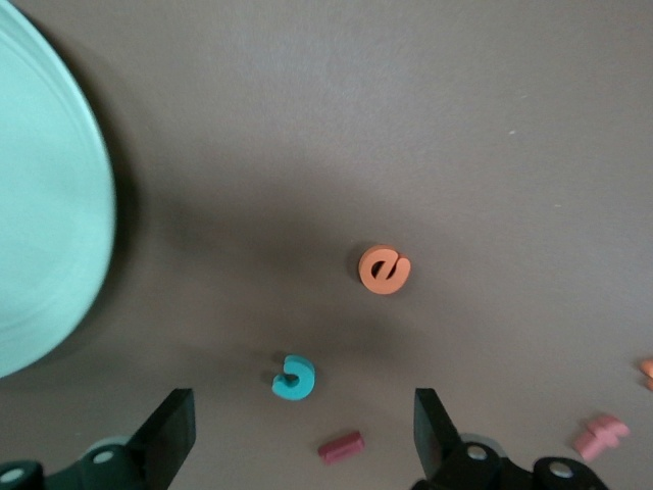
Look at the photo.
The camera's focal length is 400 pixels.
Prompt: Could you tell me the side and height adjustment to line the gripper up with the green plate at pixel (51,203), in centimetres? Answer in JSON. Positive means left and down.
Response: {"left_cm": 13, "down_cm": -8}

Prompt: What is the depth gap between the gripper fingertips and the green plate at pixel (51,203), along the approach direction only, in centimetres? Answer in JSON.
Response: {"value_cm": 3}

